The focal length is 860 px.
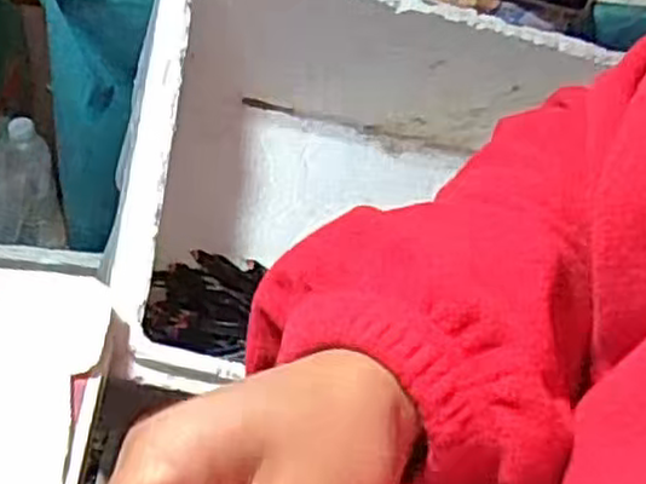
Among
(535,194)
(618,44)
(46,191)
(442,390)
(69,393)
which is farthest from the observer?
(46,191)

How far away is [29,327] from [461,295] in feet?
0.954

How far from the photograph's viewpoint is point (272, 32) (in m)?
0.729

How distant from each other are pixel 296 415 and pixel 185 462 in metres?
0.035

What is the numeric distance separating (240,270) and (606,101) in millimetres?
405

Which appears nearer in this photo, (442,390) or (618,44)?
(442,390)

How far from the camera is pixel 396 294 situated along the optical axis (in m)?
0.290

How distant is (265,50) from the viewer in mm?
752

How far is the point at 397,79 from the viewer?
0.781m

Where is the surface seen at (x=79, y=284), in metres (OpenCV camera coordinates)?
(-0.148, 0.026, 0.511)

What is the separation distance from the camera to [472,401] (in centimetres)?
27.7

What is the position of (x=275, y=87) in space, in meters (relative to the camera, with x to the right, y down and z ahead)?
(-0.046, -0.147, 0.804)

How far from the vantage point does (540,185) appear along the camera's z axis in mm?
356

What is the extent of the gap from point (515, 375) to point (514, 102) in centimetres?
55.9

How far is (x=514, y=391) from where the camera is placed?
27.6 cm

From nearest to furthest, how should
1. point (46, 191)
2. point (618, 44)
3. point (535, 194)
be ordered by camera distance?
1. point (535, 194)
2. point (618, 44)
3. point (46, 191)

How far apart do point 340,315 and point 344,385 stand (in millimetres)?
31

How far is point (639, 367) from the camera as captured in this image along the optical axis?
267 mm

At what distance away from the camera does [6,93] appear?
100.4cm

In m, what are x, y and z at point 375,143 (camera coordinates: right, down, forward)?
(0.051, -0.100, 0.867)

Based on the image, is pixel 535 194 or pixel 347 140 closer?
pixel 535 194

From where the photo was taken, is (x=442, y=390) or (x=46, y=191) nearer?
(x=442, y=390)
